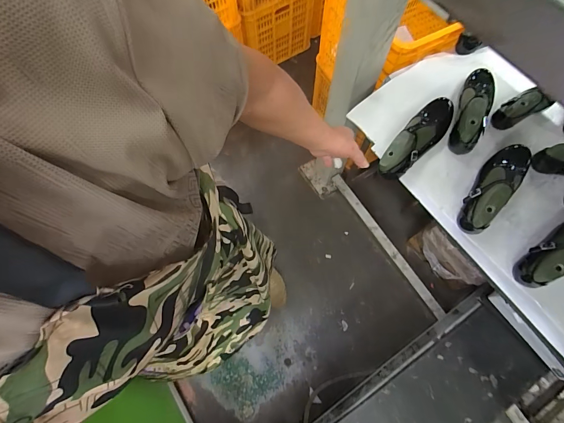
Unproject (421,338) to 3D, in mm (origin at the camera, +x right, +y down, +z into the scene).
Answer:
(511, 466, 1133)

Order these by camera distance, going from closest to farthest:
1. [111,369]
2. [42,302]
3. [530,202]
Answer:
[42,302]
[111,369]
[530,202]

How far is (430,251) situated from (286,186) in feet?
2.290

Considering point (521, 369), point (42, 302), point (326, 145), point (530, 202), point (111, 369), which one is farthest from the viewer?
point (521, 369)

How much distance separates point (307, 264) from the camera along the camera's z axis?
1388 millimetres

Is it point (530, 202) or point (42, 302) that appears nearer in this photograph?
point (42, 302)

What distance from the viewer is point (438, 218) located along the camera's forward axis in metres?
0.748

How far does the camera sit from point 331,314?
4.259 feet

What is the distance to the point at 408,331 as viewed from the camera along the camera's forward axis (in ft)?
4.032

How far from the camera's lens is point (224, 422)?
1146 mm

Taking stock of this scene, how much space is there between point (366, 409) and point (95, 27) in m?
1.086

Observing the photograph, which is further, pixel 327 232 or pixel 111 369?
pixel 327 232

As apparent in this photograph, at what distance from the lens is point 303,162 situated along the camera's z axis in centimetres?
153.3

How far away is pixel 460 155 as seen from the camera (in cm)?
77.6

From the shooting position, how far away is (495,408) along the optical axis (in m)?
0.913

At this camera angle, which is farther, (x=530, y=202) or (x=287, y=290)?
(x=287, y=290)

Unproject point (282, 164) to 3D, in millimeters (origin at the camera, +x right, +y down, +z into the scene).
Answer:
(5, -232, 1535)

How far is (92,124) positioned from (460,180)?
2.689 ft

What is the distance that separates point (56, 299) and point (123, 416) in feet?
3.899

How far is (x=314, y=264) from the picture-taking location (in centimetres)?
138.6

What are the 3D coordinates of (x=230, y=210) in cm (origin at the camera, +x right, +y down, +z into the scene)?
(-9.0, -0.1, 53.7)

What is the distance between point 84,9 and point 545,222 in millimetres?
910

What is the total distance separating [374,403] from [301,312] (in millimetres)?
453
